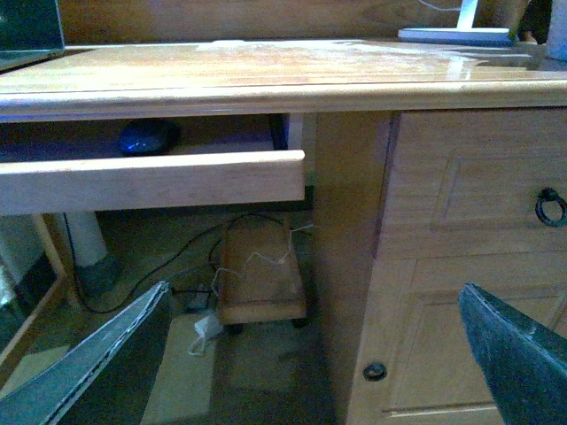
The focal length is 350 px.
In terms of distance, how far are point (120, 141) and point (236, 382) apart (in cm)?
72.0

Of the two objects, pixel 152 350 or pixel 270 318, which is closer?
pixel 152 350

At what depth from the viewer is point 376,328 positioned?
535 mm

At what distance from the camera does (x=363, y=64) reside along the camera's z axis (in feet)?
1.48

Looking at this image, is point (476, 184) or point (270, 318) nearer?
point (476, 184)

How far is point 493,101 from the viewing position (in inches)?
13.61

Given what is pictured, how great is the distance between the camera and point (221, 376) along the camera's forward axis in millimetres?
885

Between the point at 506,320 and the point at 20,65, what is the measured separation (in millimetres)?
634

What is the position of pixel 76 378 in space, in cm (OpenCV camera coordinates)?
(-3.8, 3.0, 6.4)

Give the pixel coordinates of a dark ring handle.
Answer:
[549, 205]

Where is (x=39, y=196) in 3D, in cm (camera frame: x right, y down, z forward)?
(-21.7, -1.8, 31.0)

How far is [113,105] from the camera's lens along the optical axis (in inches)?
13.03

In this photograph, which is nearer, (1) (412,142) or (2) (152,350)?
(2) (152,350)

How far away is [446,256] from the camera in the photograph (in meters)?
0.46

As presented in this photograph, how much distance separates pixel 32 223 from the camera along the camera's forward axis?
3.198ft

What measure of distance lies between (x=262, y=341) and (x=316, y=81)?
2.570 ft

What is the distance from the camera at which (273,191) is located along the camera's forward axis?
0.33 metres

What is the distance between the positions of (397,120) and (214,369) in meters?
0.79
